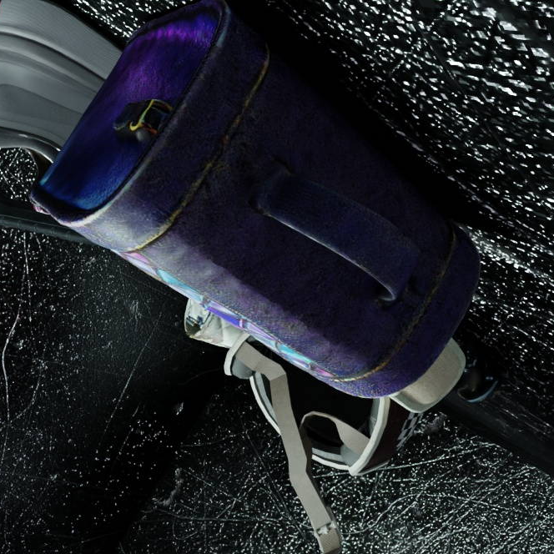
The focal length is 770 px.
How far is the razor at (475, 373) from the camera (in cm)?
87.8
